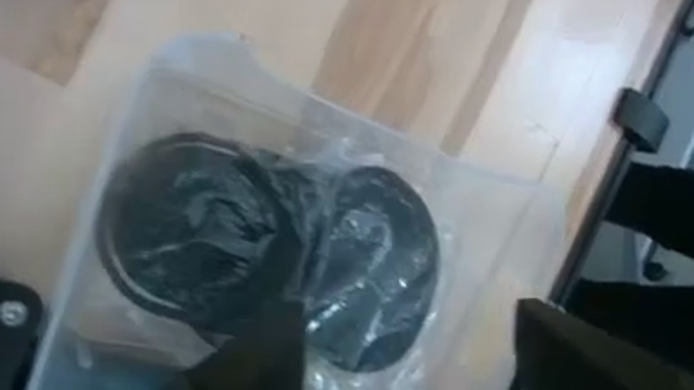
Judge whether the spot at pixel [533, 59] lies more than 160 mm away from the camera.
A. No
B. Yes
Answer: B
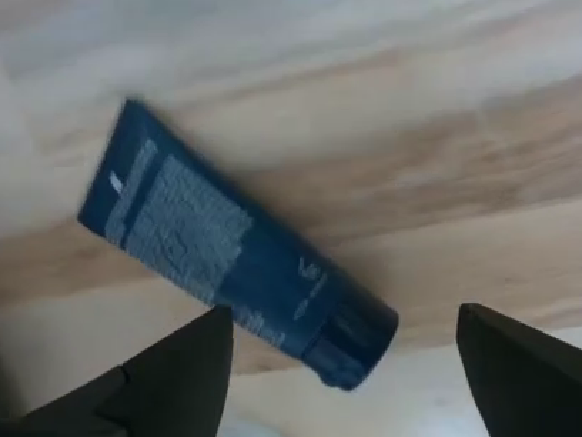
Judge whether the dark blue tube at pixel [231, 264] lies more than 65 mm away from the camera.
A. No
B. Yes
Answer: B
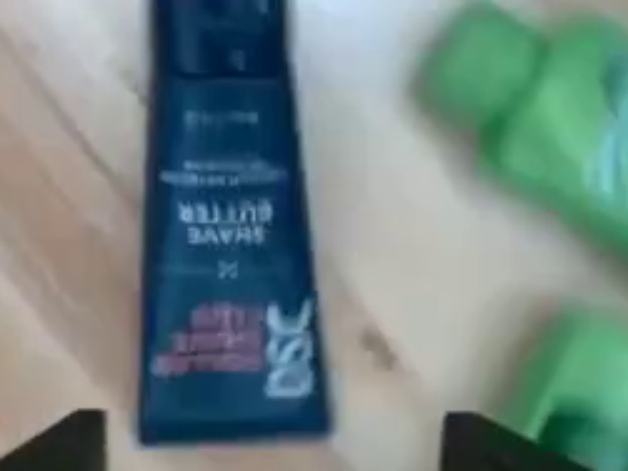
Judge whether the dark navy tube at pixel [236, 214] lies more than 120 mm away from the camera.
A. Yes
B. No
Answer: A
